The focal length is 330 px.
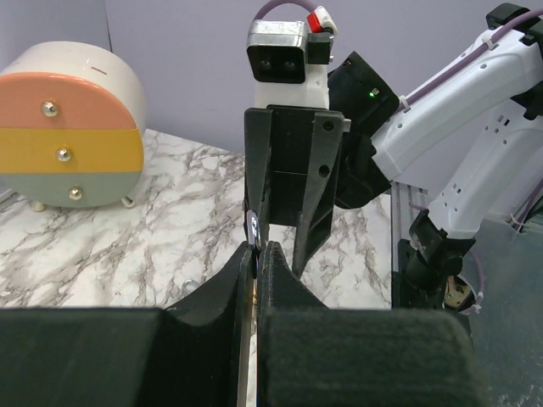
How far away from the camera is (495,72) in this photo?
0.320 meters

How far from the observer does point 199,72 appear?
2.577 ft

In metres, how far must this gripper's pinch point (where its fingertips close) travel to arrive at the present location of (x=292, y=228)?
0.512

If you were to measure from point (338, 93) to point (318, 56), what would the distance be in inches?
3.24

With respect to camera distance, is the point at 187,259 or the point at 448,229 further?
the point at 187,259

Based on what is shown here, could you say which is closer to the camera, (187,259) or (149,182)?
(187,259)

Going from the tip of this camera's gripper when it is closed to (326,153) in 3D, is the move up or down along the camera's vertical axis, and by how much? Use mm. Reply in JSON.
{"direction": "up", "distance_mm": 58}

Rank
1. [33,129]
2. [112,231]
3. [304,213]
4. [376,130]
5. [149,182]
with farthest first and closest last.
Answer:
[149,182] → [112,231] → [33,129] → [376,130] → [304,213]

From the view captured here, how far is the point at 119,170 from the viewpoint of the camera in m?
0.561

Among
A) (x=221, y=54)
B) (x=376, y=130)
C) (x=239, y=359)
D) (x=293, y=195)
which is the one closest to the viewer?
(x=239, y=359)

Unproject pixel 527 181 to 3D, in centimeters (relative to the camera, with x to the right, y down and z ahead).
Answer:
(55.7, -6.0, 72.4)

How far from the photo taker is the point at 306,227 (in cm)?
22.8

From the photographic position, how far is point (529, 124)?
0.372 m

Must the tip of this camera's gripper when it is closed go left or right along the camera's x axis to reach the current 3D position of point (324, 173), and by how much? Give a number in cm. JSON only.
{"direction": "right", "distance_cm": 4.4}

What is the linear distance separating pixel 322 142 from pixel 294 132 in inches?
1.07

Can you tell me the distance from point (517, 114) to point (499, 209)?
0.490m

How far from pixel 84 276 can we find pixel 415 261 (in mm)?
536

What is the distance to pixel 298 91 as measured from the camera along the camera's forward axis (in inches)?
9.81

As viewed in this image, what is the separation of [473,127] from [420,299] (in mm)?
402

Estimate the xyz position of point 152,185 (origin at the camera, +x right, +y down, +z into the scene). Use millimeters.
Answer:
(-257, -48, 697)

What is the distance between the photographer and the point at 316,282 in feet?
1.863

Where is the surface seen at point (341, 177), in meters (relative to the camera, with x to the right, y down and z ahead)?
(0.071, -0.032, 0.354)

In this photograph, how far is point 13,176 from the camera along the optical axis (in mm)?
528

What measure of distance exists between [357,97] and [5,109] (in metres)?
0.483

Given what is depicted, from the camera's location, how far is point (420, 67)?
2.174ft

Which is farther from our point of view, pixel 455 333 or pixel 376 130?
pixel 376 130

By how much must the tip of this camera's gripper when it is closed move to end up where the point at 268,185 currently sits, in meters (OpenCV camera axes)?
(0.003, -0.036, 0.107)
